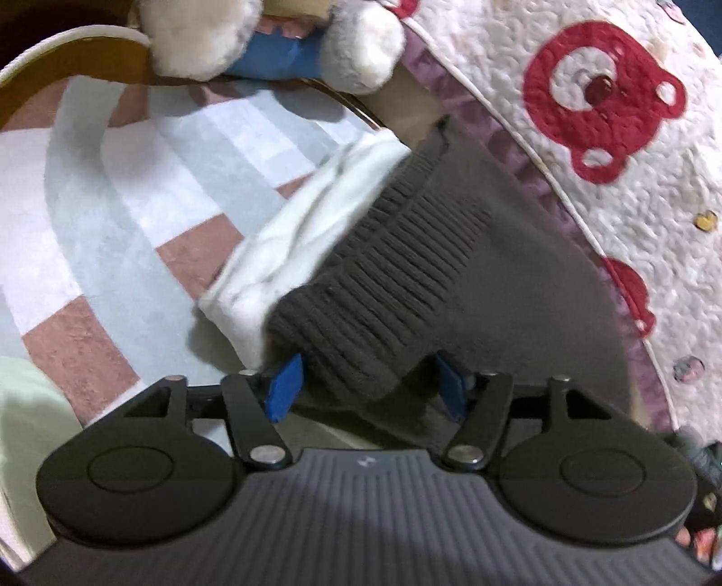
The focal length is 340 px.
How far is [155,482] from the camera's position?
0.046 metres

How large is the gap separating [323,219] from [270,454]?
6.79 inches

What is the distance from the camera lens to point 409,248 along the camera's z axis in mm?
172

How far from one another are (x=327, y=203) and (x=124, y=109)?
0.681 feet

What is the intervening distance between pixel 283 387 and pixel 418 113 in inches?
18.80

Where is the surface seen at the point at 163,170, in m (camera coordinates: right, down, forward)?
(-0.167, -0.090, 0.233)

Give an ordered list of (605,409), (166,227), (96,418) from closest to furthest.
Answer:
(605,409), (96,418), (166,227)

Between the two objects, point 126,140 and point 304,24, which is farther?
point 304,24

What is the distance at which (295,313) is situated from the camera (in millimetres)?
144

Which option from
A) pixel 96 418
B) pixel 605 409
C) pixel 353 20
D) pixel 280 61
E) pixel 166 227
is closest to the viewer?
pixel 605 409

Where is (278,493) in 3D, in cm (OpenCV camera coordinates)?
(-1.6, 3.9, 5.0)

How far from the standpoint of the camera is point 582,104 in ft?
1.125

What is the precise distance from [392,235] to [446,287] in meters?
0.039

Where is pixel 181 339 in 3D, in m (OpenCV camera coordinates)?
(-0.114, 0.038, 0.184)

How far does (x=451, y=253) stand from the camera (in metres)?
0.174

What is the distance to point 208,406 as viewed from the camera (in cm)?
8.5

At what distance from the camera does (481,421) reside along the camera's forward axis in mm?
71

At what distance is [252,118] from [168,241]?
0.200m

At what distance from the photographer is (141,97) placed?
0.228 metres

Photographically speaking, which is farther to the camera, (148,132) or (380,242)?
(148,132)

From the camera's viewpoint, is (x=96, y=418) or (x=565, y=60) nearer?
(x=96, y=418)

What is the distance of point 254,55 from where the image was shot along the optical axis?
315 millimetres

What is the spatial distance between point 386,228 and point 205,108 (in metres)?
0.270
